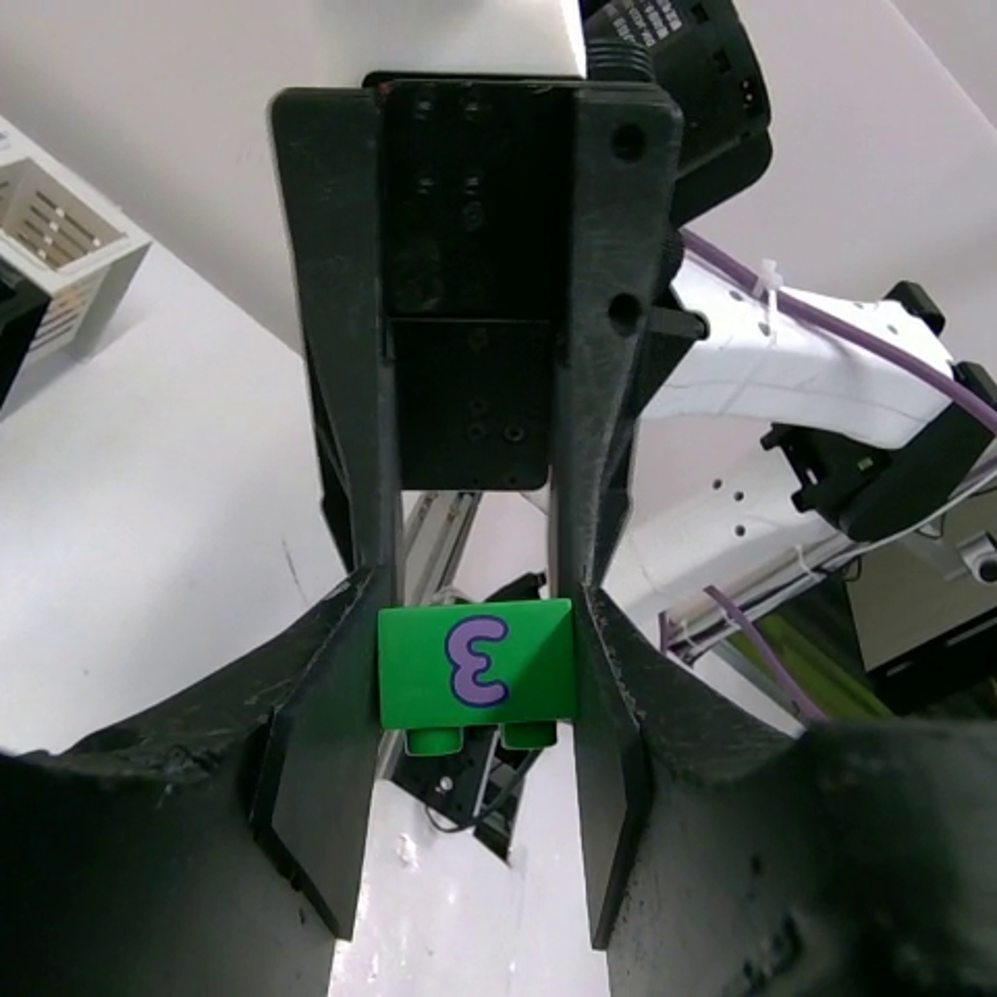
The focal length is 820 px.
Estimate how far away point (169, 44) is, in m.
0.703
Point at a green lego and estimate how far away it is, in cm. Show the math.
Location: (495, 663)
Edge pixels: (473, 606), (479, 724)
Apparent size = √((479 - 473)² + (724 - 606)²) = 118 px
Real size ≈ 1.9 cm
Distance = focal length · real size / apparent size = 820 · 1.9 / 118 = 13.2 cm
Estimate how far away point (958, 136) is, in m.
0.639
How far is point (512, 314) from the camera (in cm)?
19.4
